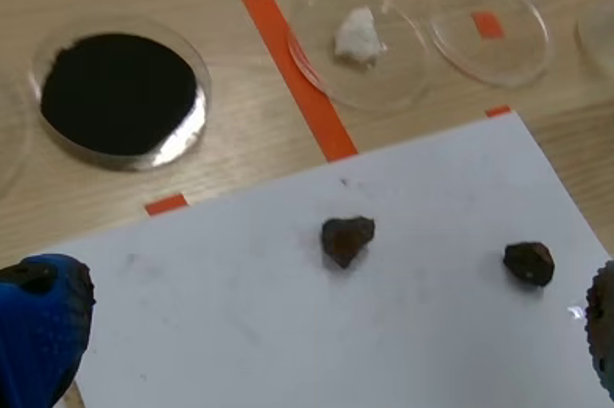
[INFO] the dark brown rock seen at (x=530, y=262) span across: 2.5 centimetres
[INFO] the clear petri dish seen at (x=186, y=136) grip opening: 8.9 centimetres
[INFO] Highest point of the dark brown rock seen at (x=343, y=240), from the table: 1.5 centimetres
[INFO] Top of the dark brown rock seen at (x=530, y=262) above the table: 2.0 centimetres
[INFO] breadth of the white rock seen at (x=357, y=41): 2.6 centimetres
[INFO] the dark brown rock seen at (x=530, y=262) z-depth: 31.9 centimetres
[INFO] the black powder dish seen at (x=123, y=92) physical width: 8.3 centimetres
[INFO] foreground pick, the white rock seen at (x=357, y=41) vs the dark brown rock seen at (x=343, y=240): the dark brown rock
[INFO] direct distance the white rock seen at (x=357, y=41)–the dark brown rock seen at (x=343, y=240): 13.0 centimetres
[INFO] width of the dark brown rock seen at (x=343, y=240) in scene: 2.2 centimetres
